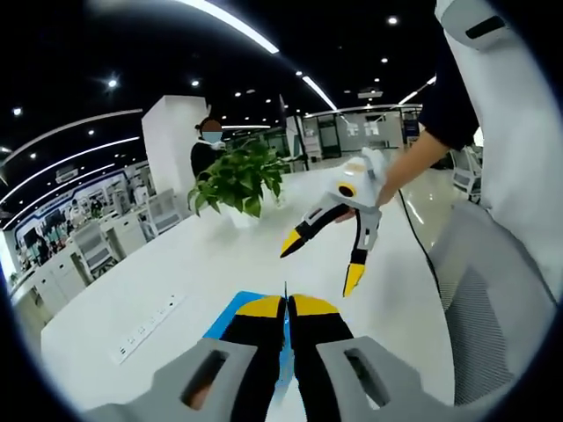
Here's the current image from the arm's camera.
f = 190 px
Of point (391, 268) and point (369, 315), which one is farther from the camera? point (391, 268)
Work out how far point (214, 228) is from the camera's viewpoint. about 821 millimetres
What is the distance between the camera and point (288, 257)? about 497 millimetres
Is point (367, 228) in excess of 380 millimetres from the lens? no
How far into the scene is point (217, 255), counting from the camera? about 576 millimetres
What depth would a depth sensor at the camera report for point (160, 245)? about 740 millimetres
